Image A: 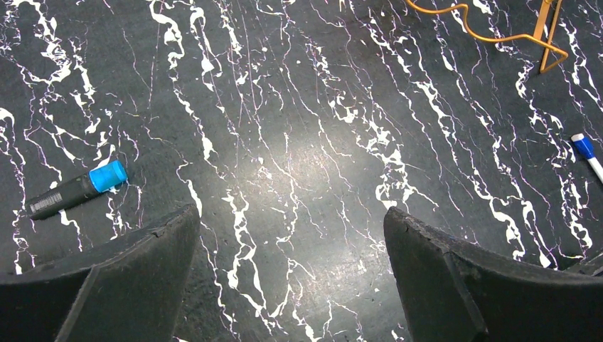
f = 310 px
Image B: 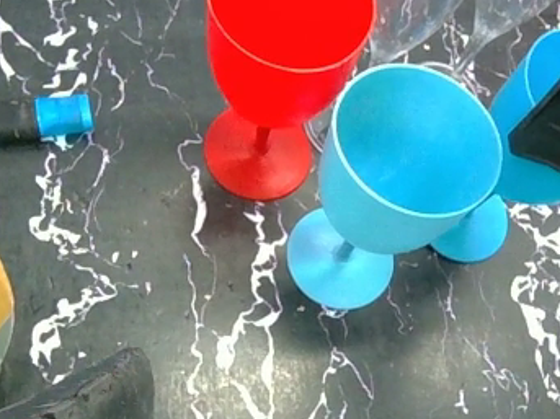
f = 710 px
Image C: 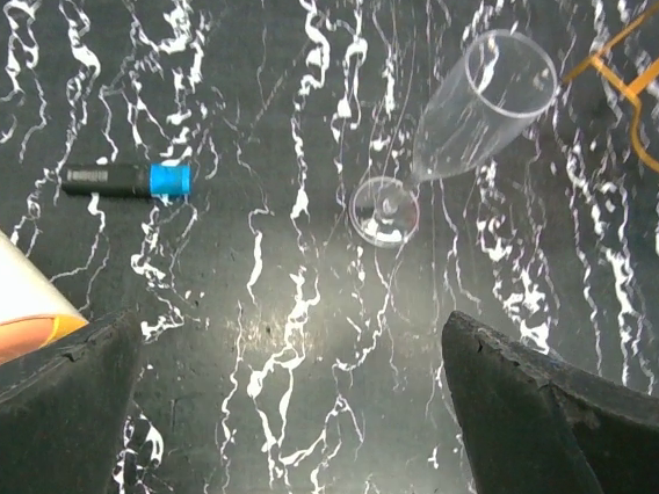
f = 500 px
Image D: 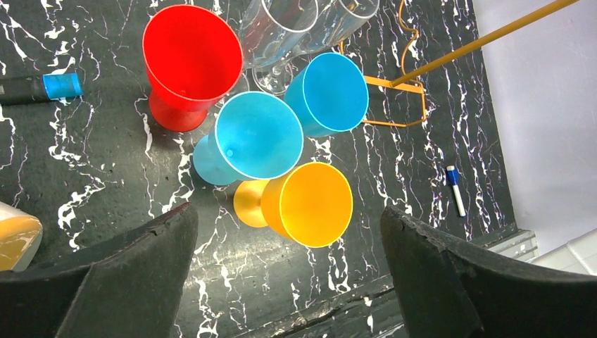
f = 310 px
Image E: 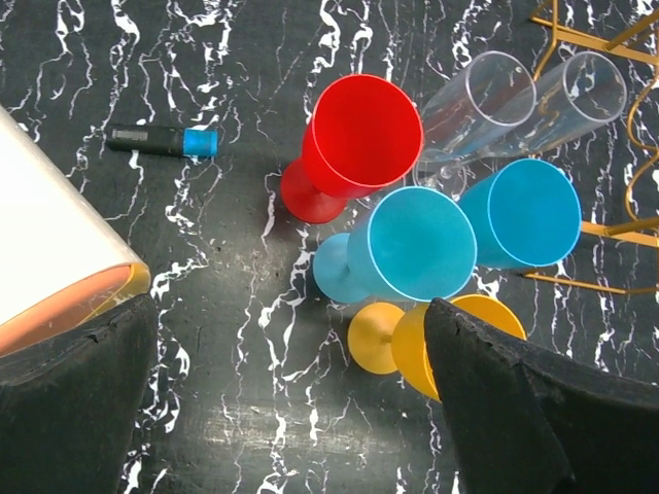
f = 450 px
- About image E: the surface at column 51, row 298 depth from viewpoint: 7.5 inches
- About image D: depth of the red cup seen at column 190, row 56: 12.4 inches
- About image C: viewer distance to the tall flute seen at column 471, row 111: 10.8 inches
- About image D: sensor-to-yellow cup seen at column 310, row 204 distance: 13.8 inches
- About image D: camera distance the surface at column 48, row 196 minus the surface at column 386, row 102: -9.3 inches
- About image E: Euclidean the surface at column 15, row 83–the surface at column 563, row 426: 20.2 inches
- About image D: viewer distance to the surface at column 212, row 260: 16.1 inches
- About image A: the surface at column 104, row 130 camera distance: 14.5 inches
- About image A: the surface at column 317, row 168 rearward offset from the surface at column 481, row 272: 12.9 inches
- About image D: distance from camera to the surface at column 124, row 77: 15.0 inches
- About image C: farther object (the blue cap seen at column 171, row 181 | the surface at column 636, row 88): The surface at column 636, row 88
